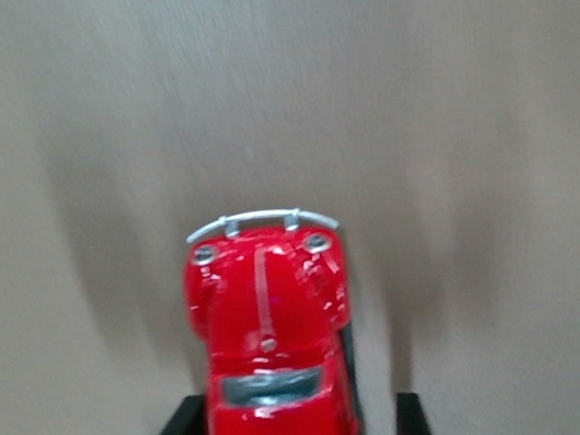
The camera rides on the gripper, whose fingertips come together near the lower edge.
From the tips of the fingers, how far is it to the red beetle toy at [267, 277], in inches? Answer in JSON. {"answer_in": 2.5}
